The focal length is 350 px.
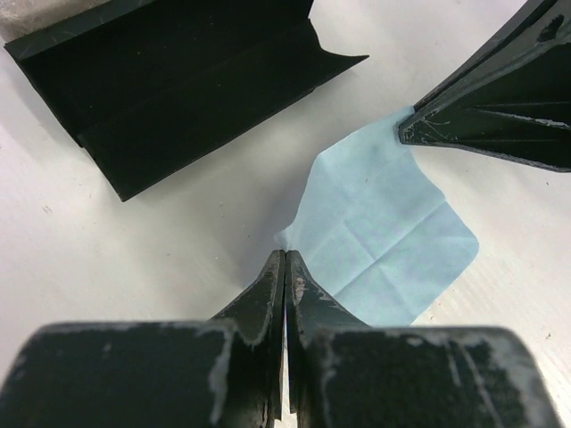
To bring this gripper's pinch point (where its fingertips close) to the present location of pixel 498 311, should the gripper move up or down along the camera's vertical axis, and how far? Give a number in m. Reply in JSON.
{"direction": "down", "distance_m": 0.041}

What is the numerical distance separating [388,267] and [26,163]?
200mm

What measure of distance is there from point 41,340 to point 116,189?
147 mm

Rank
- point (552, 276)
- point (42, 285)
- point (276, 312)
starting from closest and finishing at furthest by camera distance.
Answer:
point (276, 312), point (42, 285), point (552, 276)

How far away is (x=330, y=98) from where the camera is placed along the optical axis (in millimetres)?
225

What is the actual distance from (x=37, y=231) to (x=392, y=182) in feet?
0.635

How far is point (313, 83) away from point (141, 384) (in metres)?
0.186

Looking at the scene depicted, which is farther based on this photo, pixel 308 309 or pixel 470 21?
pixel 470 21

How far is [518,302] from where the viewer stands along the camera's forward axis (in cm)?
21.5

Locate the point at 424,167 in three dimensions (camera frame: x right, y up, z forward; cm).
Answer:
(8.7, 3.0, 22.6)

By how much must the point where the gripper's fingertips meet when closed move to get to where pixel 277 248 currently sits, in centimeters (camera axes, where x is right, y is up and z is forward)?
(-0.5, 0.0, 4.2)

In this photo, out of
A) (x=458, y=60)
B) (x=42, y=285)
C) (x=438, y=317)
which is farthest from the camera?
(x=458, y=60)

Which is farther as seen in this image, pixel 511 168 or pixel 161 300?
pixel 511 168

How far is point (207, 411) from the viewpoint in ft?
0.095

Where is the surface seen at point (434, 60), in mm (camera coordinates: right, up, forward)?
(106, 113, 254)

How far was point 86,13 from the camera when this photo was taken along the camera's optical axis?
6.80 inches

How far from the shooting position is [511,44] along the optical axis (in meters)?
0.135

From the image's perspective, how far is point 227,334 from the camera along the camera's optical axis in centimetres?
3.3

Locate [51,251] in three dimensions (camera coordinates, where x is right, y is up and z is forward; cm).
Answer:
(-11.5, -1.9, 16.6)

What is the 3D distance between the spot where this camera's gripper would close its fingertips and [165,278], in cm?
6.7

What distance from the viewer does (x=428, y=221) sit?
0.216 metres

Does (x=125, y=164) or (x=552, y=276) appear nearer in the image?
(x=125, y=164)

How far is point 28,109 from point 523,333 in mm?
309

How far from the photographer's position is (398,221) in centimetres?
21.1

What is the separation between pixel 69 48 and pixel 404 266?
209 mm

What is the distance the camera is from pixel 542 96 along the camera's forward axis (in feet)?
0.469

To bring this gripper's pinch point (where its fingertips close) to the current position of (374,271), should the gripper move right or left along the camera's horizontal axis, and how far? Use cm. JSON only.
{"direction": "right", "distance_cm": 5.0}
